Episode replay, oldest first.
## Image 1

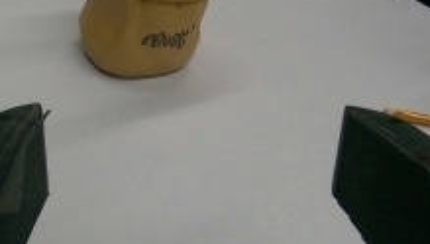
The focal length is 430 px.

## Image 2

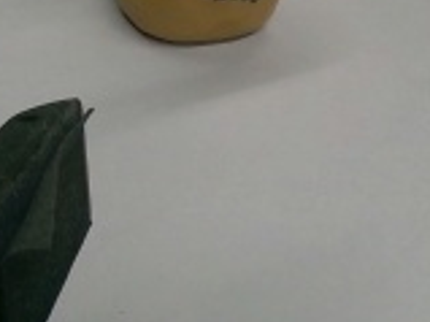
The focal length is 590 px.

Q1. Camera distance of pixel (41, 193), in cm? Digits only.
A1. 7.9

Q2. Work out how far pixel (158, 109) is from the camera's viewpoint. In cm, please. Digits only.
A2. 24.8

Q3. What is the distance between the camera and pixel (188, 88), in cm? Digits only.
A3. 26.3

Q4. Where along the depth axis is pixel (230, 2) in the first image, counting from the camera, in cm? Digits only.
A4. 43.8

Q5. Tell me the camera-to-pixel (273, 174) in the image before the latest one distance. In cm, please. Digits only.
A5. 26.1

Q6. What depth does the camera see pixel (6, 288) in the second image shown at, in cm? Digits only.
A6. 7.0

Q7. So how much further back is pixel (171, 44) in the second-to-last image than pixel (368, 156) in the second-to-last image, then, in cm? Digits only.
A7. 18.7

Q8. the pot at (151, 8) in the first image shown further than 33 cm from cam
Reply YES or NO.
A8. NO

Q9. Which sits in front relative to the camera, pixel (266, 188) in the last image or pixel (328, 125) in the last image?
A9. pixel (266, 188) in the last image

